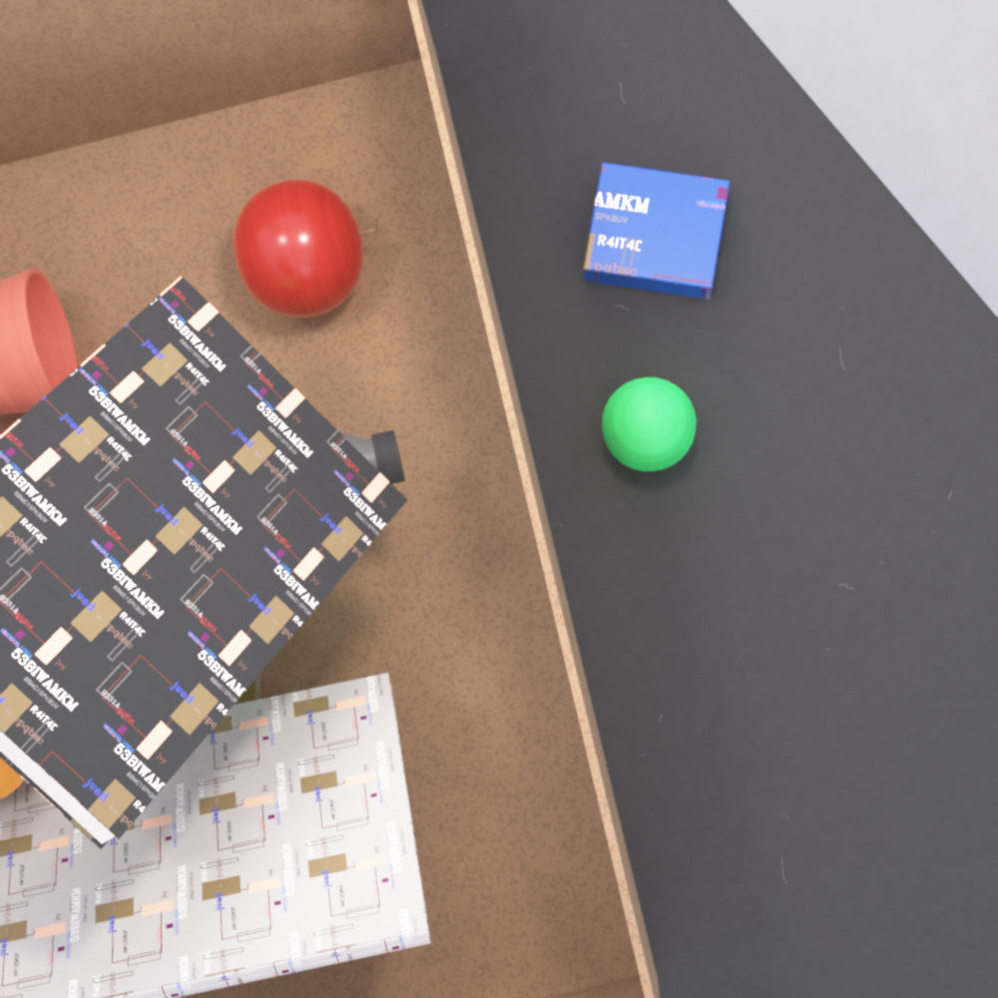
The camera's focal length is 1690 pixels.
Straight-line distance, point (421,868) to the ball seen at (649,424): 30.0 cm.
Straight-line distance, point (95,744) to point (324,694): 17.4 cm.
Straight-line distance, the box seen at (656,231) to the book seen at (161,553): 38.9 cm.
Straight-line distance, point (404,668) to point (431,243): 27.1 cm.
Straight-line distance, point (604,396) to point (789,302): 13.0 cm.
